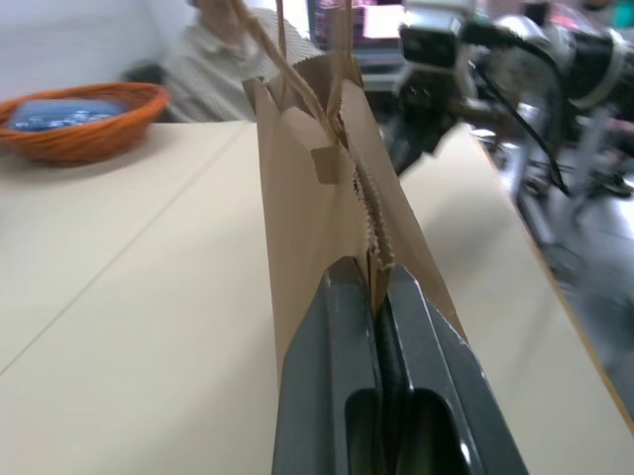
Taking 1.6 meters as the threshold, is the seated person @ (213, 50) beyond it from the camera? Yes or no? No.
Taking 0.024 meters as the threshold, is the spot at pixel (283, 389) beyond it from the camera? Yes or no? Yes.
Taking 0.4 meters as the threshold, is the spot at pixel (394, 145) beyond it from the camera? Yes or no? No.
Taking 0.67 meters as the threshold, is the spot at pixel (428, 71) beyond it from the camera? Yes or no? No.
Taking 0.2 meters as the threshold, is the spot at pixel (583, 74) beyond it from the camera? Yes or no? Yes.
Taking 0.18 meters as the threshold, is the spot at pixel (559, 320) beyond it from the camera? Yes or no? Yes.
